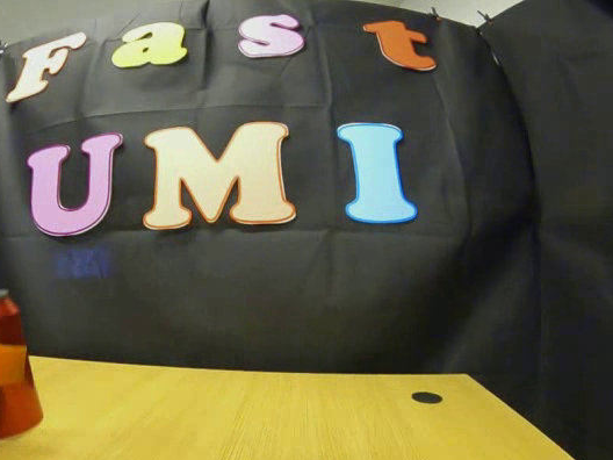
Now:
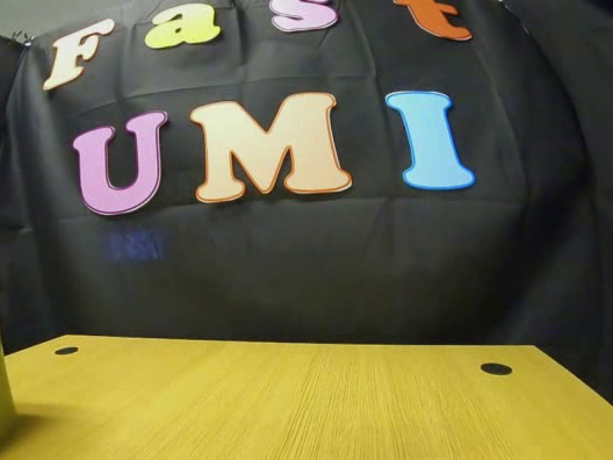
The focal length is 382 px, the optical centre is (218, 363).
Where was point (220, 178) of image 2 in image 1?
[167, 205]
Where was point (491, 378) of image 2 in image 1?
[422, 406]
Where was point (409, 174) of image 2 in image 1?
[352, 207]
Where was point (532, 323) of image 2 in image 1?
[465, 354]
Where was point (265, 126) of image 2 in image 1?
[216, 154]
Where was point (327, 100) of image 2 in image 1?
[280, 130]
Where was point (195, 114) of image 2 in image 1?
[150, 138]
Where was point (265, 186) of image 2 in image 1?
[211, 215]
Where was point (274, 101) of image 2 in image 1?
[228, 129]
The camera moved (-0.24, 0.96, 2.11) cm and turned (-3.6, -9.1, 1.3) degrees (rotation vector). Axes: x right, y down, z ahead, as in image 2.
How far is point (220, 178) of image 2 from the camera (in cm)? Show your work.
Same point in image 1: (167, 205)
Lens distortion: too large to triangulate
Depth ≈ 78.1 cm
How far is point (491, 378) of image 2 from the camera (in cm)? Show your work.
Same point in image 1: (422, 406)
Lens distortion: too large to triangulate
Depth ≈ 48.8 cm
